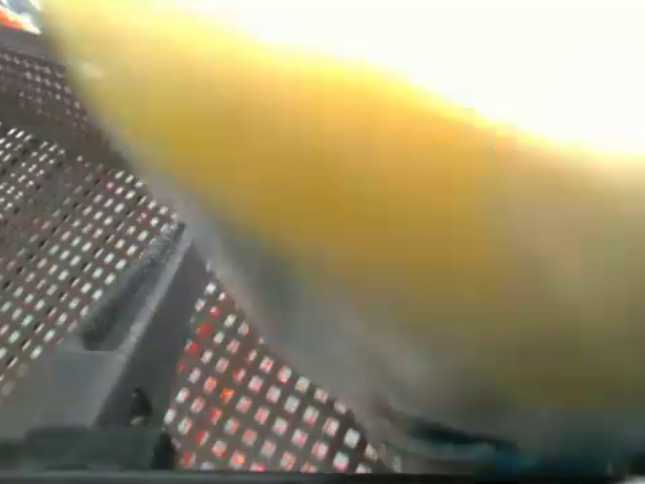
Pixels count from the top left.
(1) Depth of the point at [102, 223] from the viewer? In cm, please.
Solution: 30.5 centimeters or so.
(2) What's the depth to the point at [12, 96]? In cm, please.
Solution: The depth is 33.2 centimeters.
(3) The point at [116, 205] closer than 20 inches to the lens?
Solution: yep
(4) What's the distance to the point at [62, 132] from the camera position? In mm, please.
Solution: Depth: 334 millimeters.
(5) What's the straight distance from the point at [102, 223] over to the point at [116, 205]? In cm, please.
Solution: My estimate is 1.6 centimeters.
